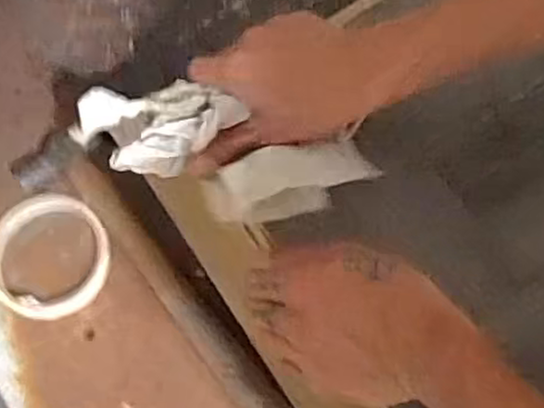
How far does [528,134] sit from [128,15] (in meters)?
0.33

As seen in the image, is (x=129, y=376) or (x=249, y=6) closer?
(x=129, y=376)

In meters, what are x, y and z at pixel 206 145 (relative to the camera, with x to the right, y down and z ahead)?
(-0.042, -0.038, 0.446)

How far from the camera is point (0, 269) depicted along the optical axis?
0.53 m

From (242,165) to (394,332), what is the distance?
0.436 ft

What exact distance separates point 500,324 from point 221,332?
0.19m

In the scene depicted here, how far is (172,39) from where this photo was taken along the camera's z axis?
583 millimetres

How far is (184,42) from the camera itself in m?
0.58

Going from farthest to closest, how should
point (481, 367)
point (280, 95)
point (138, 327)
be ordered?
point (138, 327)
point (280, 95)
point (481, 367)

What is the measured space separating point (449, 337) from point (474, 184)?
0.406 feet

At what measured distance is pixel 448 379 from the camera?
0.38 m

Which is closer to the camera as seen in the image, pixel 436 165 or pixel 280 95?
pixel 280 95

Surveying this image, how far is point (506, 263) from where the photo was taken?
46.1 centimetres

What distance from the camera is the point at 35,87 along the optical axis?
0.57 meters

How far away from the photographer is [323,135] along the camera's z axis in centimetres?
43.4

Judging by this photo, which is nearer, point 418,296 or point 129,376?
point 418,296

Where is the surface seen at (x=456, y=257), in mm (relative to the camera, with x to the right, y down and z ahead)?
(118, 34, 460)

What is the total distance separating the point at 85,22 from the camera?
58.2 cm

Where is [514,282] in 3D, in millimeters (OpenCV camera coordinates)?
(154, 49, 457)

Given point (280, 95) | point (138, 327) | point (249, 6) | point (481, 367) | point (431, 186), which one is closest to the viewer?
point (481, 367)

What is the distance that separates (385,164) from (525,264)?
109mm

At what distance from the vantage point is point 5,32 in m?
0.57

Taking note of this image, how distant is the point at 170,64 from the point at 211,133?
162mm
